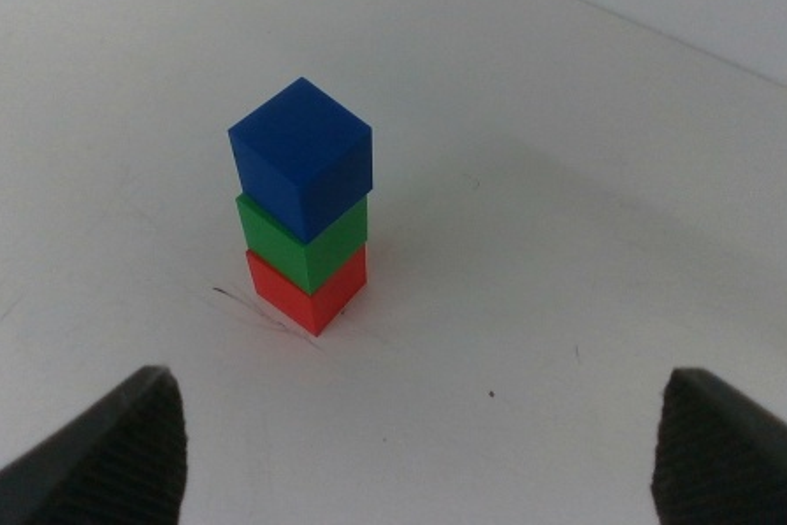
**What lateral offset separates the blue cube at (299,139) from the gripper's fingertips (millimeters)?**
48 millimeters to the left

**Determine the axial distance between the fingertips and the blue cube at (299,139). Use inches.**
Approximately 10.5 inches

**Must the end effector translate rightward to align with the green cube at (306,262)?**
No

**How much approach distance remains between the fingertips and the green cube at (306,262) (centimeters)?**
Approximately 28.0 centimeters

